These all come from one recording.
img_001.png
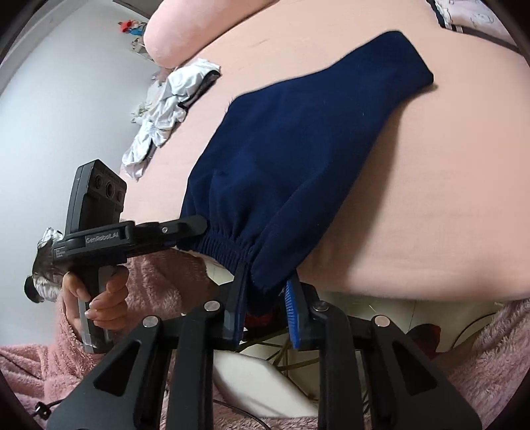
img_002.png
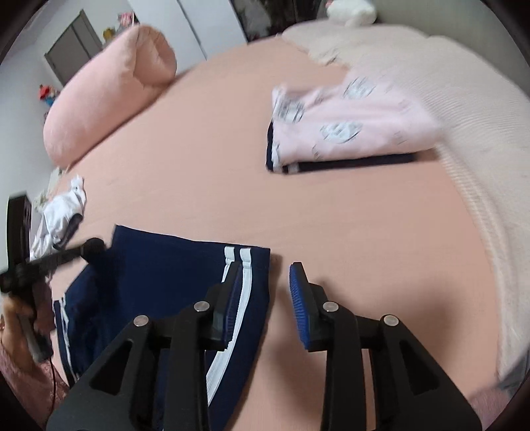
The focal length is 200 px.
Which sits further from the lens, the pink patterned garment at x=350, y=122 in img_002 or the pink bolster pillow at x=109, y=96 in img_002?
The pink bolster pillow
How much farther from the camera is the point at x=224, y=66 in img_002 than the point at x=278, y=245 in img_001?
54.6 cm
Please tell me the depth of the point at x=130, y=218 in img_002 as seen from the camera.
32.2 cm
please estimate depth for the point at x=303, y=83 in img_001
19.3 cm
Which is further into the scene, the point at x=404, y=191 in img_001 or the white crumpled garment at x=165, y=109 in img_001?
The white crumpled garment at x=165, y=109 in img_001
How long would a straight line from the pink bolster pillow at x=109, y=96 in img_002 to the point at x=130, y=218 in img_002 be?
72.1 cm
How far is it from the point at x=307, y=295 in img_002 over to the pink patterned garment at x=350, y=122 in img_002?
22.5 cm
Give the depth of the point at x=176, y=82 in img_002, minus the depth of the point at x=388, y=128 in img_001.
62.3 cm
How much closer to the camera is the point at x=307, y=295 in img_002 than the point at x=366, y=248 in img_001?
4.3 cm
